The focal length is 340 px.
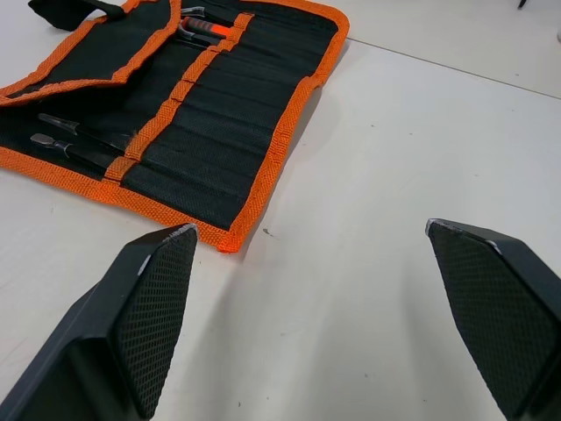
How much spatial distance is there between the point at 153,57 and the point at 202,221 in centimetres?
12.9

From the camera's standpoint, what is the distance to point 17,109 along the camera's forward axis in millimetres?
181

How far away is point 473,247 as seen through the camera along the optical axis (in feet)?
0.26

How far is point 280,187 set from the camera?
17.2 centimetres

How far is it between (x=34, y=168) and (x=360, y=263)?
162 millimetres

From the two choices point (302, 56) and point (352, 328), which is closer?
point (352, 328)

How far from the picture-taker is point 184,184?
0.17 metres

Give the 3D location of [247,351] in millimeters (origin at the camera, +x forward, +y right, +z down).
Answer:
(127, -12, 53)

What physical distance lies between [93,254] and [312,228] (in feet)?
0.32

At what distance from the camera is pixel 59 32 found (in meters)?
0.24

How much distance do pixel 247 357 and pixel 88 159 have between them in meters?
0.12

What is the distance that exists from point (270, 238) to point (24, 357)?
101 millimetres

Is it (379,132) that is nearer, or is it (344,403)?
(344,403)

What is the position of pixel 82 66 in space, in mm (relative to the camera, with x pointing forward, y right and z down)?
(202, -119, -86)

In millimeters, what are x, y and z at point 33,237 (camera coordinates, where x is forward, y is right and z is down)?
(146, -106, 12)

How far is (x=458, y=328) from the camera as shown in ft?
0.29

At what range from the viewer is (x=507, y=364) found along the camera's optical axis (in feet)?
0.22

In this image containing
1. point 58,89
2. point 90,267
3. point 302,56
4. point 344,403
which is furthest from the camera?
point 302,56

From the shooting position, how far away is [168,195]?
162 mm

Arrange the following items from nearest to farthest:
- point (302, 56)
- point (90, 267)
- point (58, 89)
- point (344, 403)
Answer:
point (344, 403)
point (90, 267)
point (58, 89)
point (302, 56)

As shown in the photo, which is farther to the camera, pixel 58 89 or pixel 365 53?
pixel 365 53

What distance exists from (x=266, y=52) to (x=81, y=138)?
13.0 centimetres

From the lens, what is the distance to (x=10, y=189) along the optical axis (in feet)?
0.52
